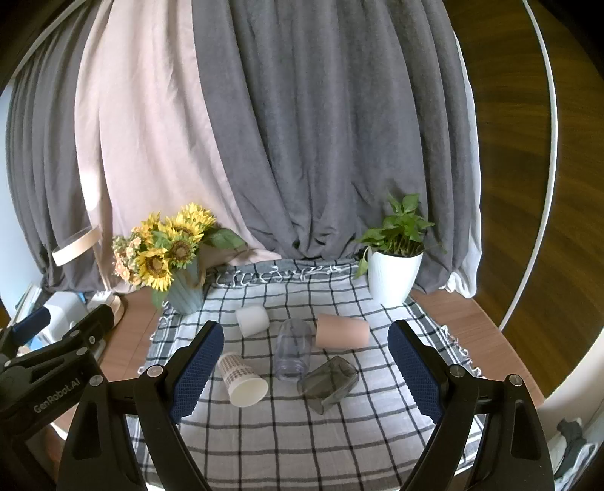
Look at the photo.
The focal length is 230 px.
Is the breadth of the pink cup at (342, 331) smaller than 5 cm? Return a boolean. False
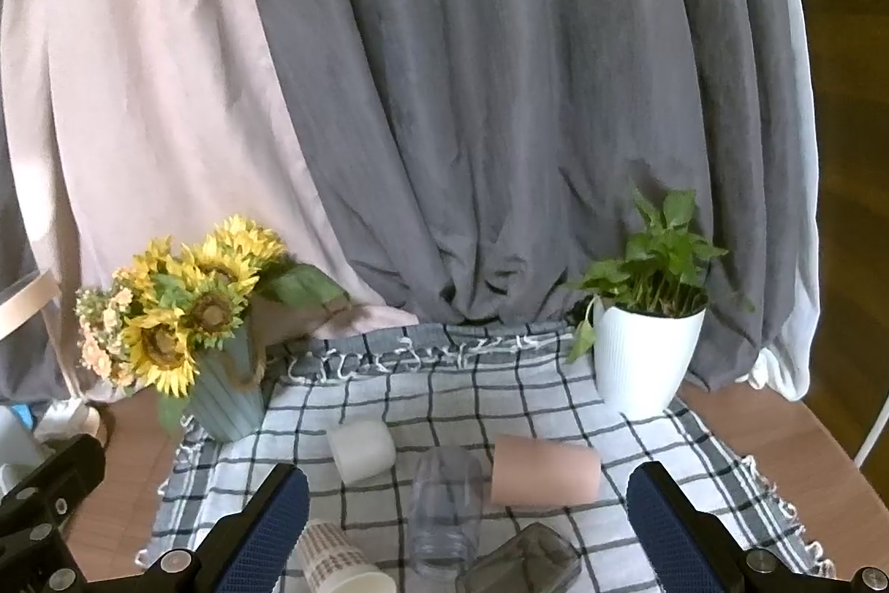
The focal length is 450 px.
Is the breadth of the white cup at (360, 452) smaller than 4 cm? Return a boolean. False
